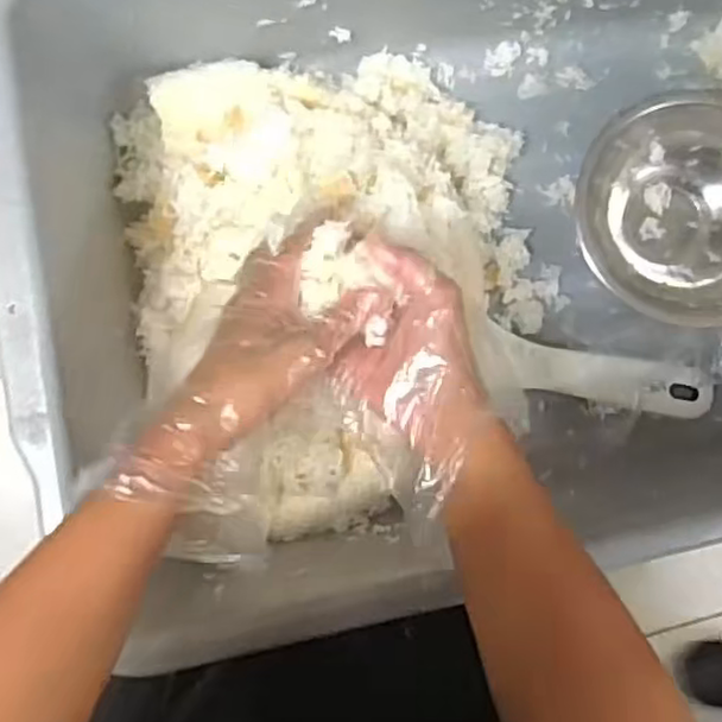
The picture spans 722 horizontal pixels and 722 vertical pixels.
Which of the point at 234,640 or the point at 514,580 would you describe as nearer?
the point at 514,580

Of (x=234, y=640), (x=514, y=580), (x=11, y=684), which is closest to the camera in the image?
(x=11, y=684)

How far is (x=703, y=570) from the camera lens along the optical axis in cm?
134.7

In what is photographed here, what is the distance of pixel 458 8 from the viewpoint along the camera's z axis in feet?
1.896

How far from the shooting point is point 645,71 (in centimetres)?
64.4

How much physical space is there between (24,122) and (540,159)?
0.383m

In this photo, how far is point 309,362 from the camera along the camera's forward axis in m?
0.422

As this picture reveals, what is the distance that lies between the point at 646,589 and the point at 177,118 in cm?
117.5

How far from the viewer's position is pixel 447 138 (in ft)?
2.015

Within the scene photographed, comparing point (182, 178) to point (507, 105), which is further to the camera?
point (507, 105)

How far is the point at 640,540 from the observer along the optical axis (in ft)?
1.680

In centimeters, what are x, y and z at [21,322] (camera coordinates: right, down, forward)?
(-18.4, -2.3, 46.5)

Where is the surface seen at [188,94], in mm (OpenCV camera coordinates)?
(-123, -193, 576)

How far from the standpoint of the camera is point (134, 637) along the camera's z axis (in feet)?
1.584

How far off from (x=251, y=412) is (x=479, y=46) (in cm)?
38.7

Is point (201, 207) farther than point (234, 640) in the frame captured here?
Yes

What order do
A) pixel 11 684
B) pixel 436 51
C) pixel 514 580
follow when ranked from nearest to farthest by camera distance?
pixel 11 684 < pixel 514 580 < pixel 436 51

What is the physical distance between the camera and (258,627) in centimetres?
48.4

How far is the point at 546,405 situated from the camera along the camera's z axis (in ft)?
2.104

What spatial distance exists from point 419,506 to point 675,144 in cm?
37.3

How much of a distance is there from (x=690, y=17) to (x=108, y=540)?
1.945 feet

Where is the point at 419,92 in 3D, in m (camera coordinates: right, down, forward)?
(0.046, -0.212, 0.609)

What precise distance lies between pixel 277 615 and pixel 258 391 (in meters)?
0.152
